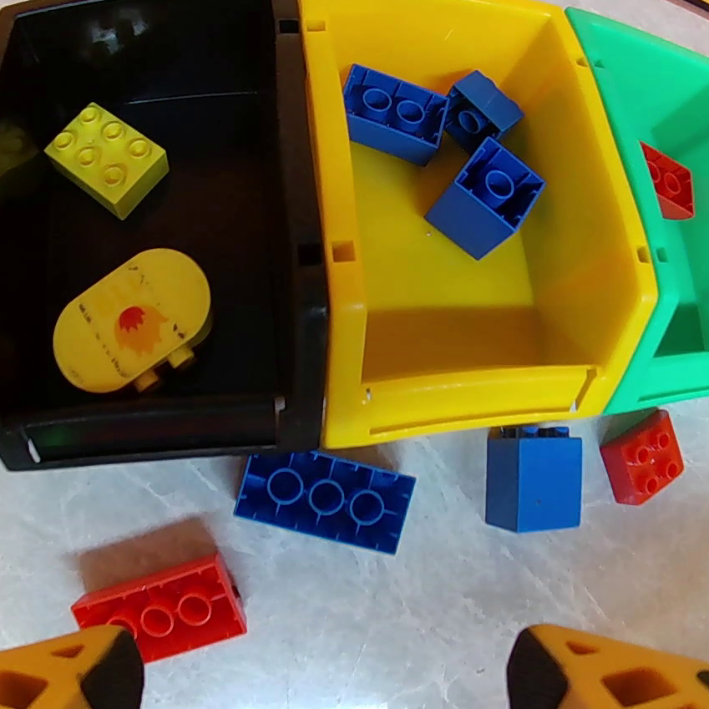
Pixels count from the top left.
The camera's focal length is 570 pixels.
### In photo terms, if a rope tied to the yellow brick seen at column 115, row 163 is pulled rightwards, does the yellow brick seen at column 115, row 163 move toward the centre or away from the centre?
toward the centre

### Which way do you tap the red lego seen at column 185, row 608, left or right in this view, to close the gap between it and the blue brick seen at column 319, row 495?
right

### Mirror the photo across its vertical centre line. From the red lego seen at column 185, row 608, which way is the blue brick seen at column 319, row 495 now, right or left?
left

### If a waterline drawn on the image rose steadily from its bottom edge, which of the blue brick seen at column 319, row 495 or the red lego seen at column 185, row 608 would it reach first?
the red lego

